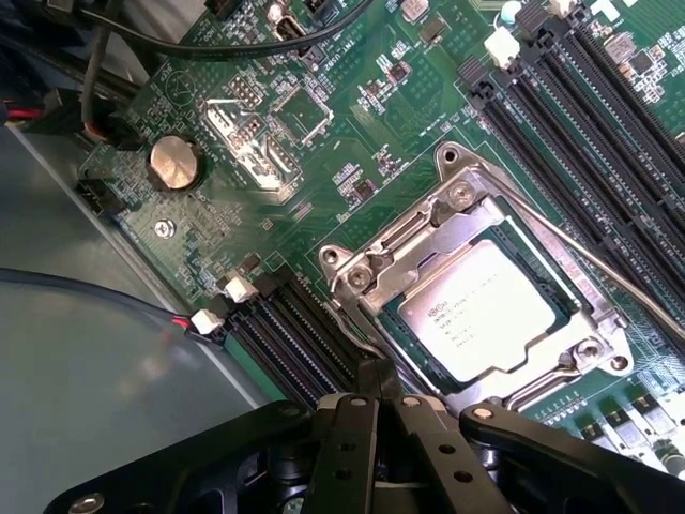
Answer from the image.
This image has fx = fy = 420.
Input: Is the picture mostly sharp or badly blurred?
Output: Mostly sharp
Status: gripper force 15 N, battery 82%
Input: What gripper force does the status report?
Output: 15 N
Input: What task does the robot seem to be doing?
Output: Working on a computer's insides
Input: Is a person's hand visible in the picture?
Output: No
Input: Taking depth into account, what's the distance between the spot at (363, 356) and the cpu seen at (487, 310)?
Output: They're about 5.0 centimetres apart.
